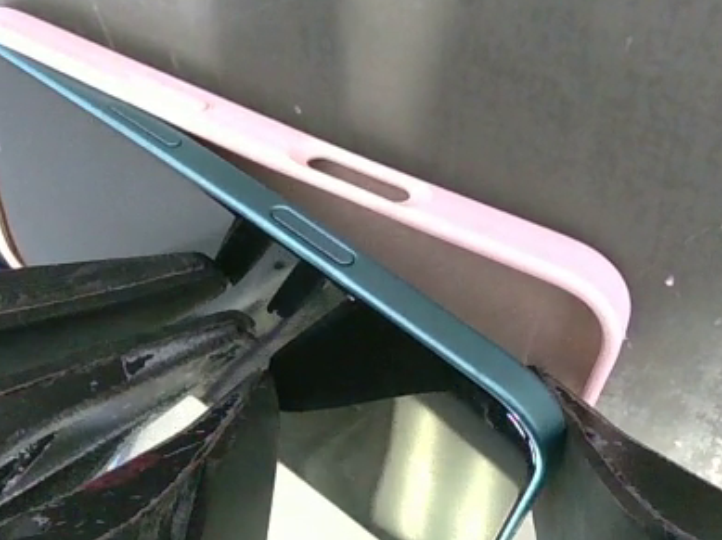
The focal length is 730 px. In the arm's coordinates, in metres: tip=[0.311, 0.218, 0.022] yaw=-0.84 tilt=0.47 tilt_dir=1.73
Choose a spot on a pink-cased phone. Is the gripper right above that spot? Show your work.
Pink-cased phone: pixel (522, 281)
Going straight down, the gripper lands at: (410, 384)
Error right in the image ≈ 0.021 m
Error up in the image ≈ 0.031 m
Image right, in the arm's axes = (cos(yaw), sin(yaw)) = (cos(-0.84), sin(-0.84)) = (0.667, -0.745)
Image up, in the arm's axes = (-sin(yaw), cos(yaw)) = (0.745, 0.667)
Move = error right × image right + error up × image up = 0.021 × (0.667, -0.745) + 0.031 × (0.745, 0.667) = (0.037, 0.005) m
New position = tip + move = (0.311, 0.218) + (0.037, 0.005) = (0.348, 0.223) m
Length of the move = √(0.037² + 0.005²) = 0.037 m
Lined up (within 0.02 m)? 0.037 ≥ 0.02, so no
